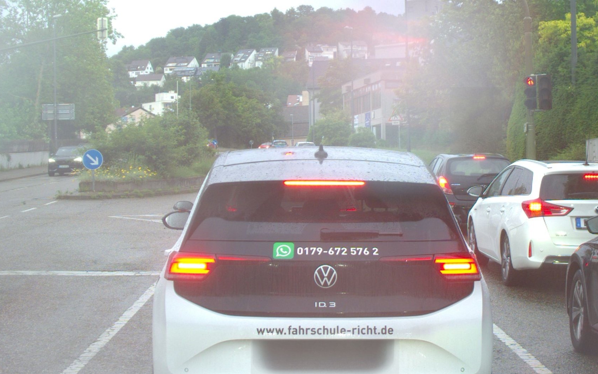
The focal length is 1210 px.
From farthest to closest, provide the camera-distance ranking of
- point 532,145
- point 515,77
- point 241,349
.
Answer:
point 515,77, point 532,145, point 241,349

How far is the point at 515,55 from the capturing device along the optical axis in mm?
46355

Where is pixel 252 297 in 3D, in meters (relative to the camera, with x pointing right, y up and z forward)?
(-0.22, -0.52, 5.79)

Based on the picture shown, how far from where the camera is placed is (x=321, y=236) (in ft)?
18.9

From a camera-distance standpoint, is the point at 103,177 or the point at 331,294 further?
the point at 103,177

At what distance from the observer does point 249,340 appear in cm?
571

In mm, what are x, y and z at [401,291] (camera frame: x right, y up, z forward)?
(489, -494, 5788)

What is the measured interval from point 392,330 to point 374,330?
9cm

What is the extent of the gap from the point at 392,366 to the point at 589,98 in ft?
87.6

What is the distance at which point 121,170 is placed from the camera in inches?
1471

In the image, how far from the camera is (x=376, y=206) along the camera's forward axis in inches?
227

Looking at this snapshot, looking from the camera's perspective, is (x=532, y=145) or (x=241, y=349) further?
(x=532, y=145)

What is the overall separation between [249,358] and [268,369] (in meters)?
0.11

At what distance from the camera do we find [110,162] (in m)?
35.6

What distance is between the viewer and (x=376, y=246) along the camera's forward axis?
5.78 meters

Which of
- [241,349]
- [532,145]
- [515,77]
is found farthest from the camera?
[515,77]

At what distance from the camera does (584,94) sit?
31537 mm

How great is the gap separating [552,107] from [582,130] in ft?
8.93

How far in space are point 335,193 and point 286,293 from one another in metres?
0.55

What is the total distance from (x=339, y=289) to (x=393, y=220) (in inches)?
16.6

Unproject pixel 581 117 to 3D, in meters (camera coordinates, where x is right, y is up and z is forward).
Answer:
(7.33, 1.78, 31.35)

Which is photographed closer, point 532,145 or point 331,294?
point 331,294

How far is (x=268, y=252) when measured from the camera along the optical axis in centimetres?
581
